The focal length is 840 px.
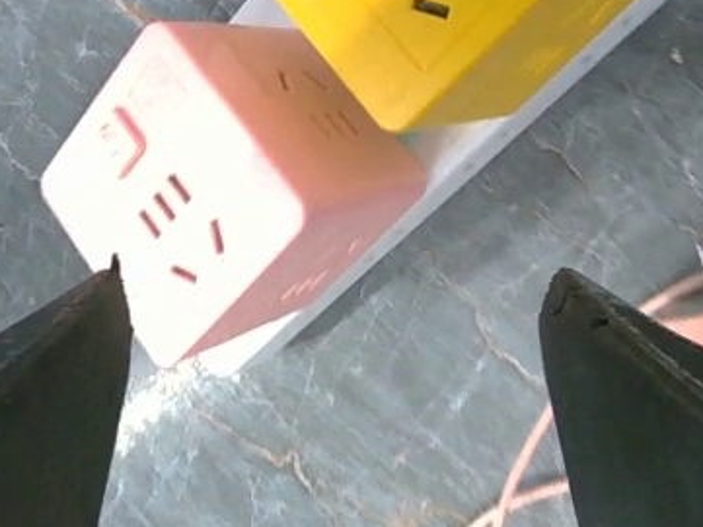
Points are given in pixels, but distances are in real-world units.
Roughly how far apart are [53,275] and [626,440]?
0.932 feet

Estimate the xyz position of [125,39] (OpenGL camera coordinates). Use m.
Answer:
(-0.083, 0.082, -0.302)

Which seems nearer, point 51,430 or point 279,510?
point 51,430

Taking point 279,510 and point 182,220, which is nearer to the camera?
point 182,220

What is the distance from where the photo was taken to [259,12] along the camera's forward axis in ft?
0.78

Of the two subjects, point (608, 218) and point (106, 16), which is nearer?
point (608, 218)

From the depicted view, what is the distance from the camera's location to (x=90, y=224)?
0.20m

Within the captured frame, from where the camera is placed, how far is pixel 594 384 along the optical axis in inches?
4.73

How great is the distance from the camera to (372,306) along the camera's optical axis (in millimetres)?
271

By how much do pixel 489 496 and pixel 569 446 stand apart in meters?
0.14

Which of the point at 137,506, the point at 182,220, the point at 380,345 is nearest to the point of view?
the point at 182,220

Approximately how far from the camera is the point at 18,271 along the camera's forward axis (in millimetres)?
356

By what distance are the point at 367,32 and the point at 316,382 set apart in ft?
0.52

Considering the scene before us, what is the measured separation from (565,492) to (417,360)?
0.188 ft

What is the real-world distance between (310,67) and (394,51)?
6.2cm

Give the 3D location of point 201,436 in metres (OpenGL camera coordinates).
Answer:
(-0.056, -0.064, -0.319)

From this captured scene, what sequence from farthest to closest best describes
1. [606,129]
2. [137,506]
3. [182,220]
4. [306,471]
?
1. [137,506]
2. [306,471]
3. [606,129]
4. [182,220]

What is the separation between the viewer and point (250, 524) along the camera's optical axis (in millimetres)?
315

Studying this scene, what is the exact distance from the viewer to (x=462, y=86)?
0.502ft

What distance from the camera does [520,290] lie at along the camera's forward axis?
244mm

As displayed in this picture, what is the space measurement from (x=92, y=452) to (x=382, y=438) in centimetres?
16.2

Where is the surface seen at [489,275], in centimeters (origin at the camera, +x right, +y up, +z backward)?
(4.0, -0.3, -24.8)

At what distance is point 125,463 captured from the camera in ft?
1.13
